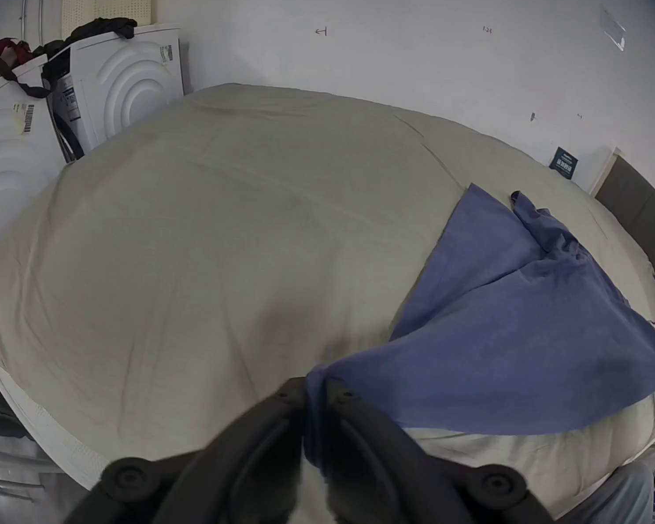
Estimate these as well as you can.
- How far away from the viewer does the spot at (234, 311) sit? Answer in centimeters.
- About 19.3 cm.
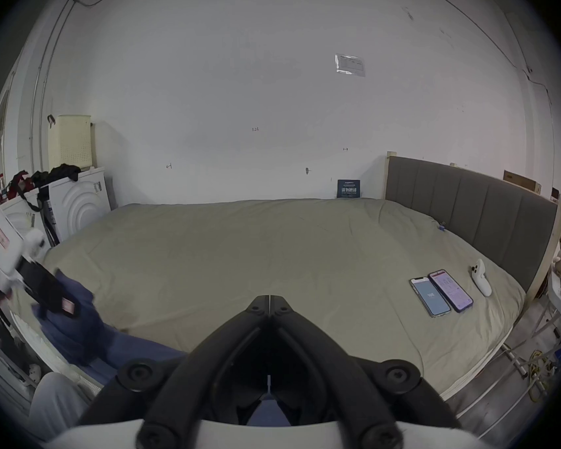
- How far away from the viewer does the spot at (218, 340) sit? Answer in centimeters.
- About 6.5 cm.
